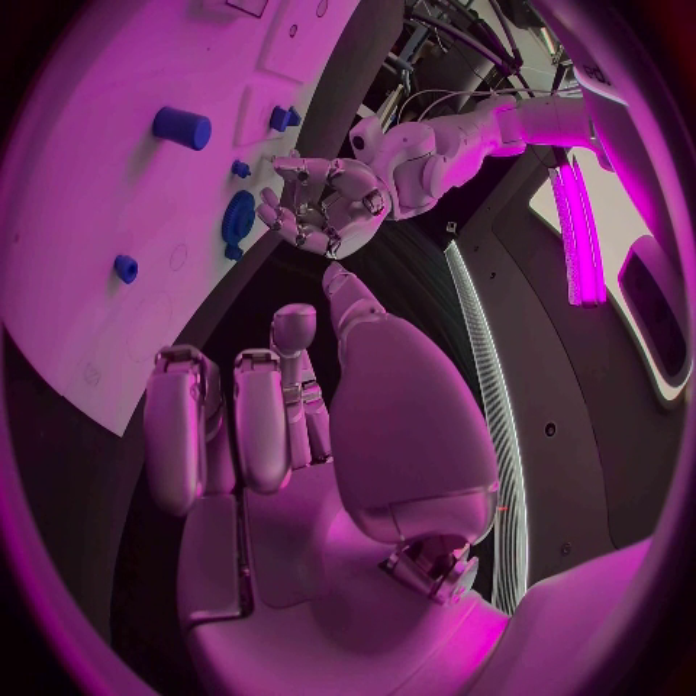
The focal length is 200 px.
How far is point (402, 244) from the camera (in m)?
1.729
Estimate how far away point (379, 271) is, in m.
1.275
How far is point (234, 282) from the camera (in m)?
0.329
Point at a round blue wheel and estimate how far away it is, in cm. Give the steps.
Position in the image: (237, 221)
Edge pixels: (227, 242), (251, 194)
Size in pixels = √((251 − 227)² + (242 − 194)²) = 54 px
Real size ≈ 6.0 cm
Distance = focal length × real size ÷ size in pixels = 200 × 6.0 ÷ 54 = 22.2 cm
